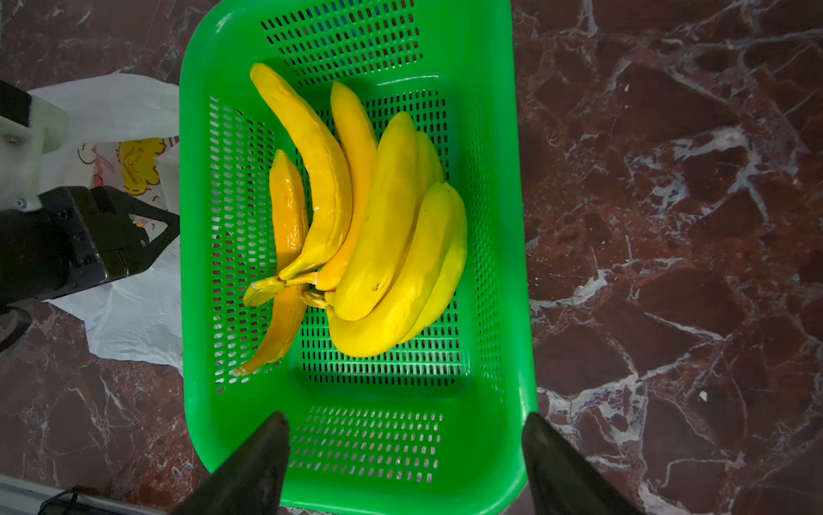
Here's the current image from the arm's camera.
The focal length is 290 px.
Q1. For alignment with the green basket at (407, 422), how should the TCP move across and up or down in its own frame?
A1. Right: 3 millimetres, then down: 150 millimetres.

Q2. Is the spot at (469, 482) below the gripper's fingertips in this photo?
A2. Yep.

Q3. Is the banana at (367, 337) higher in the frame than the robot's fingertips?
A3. Yep.

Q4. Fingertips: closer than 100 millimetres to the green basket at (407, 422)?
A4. Nope.

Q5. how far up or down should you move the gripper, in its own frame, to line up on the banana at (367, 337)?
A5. Down: 55 millimetres.

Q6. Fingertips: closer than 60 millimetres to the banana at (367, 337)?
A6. Nope.

